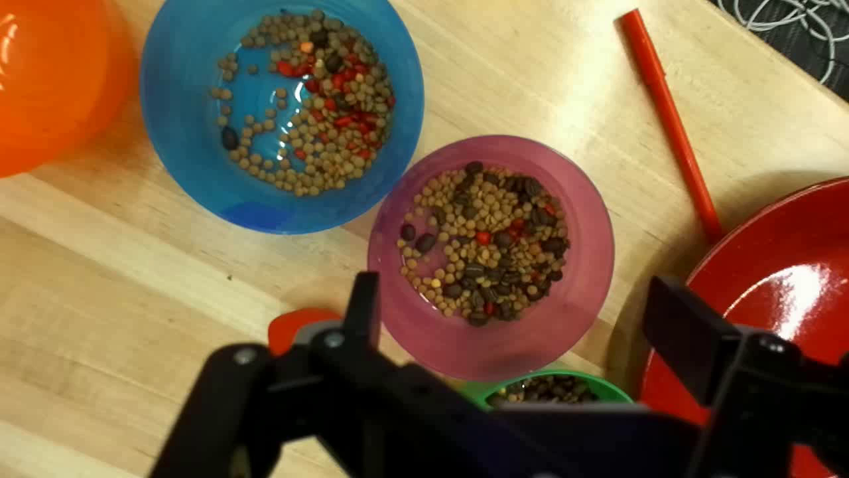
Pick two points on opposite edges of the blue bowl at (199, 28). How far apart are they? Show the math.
Physical size ~ 11.9 cm
Edge pixels: (144, 117), (422, 117)
Size in the image = 422 - 144 = 278 px
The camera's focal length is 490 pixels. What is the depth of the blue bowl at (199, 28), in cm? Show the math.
Distance from the camera = focal length * physical size / size in the image = 490 * 11.9 / 278 = 21.0 cm
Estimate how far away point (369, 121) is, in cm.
25.3
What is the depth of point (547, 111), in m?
0.268
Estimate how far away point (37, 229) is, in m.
0.252
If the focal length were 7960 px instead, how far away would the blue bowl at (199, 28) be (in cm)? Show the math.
Distance from the camera = focal length * physical size / size in the image = 7960 * 11.9 / 278 = 340.7 cm
